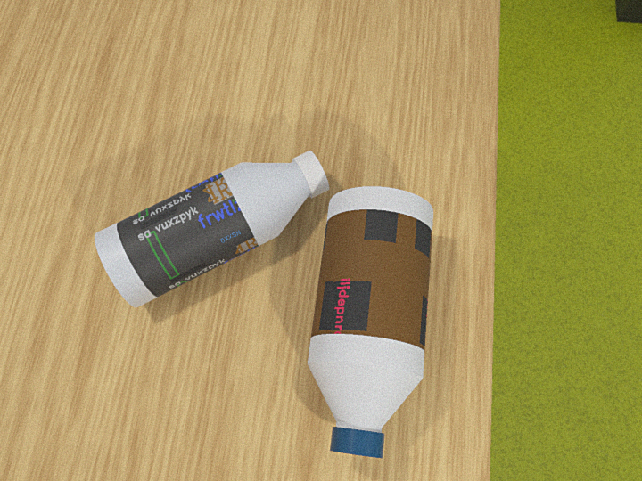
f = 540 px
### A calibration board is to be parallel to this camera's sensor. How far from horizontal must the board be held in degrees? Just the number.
20

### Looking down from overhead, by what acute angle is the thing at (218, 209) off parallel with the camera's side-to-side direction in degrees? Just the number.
28

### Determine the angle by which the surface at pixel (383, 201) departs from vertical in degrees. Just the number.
89

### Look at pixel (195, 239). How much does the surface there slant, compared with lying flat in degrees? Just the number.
35

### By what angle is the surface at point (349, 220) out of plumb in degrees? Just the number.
58

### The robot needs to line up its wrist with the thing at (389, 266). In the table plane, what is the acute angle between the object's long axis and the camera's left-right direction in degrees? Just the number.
83

